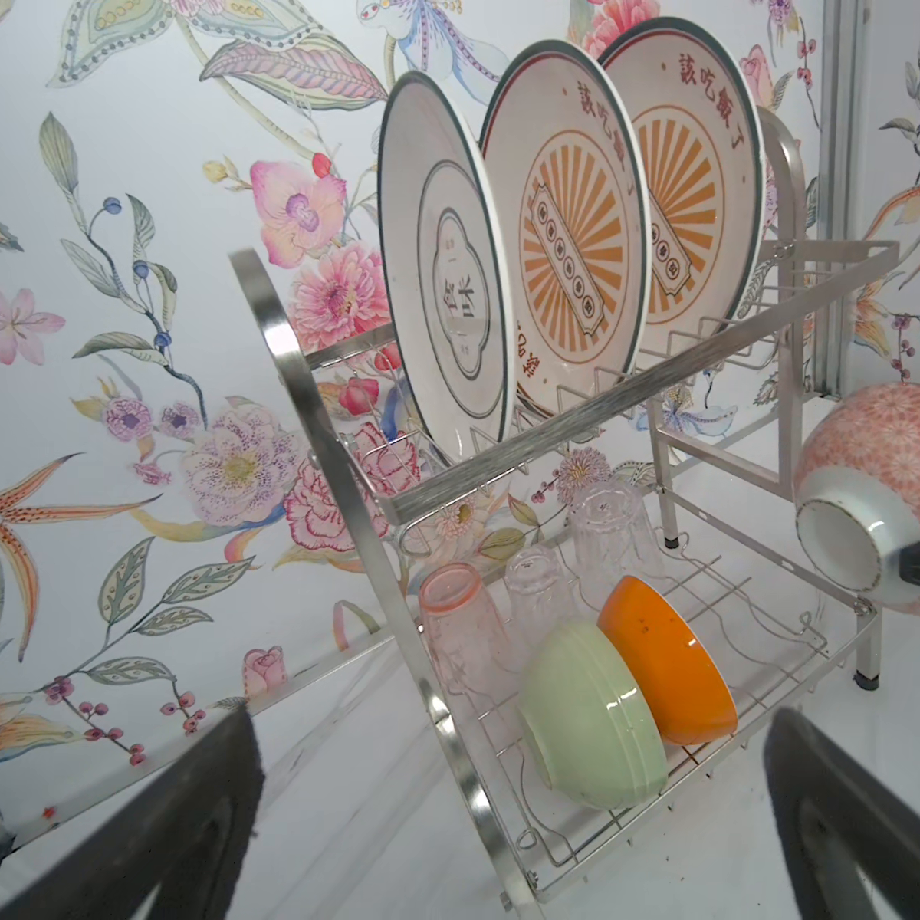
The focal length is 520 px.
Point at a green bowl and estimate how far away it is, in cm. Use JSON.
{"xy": [589, 730], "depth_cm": 30.5}
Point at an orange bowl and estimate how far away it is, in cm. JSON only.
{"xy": [681, 681], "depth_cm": 32.2}
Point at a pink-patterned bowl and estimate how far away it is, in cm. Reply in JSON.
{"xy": [911, 464], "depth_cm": 22.9}
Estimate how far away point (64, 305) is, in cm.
43.1
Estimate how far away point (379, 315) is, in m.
0.553
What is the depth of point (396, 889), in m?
0.381
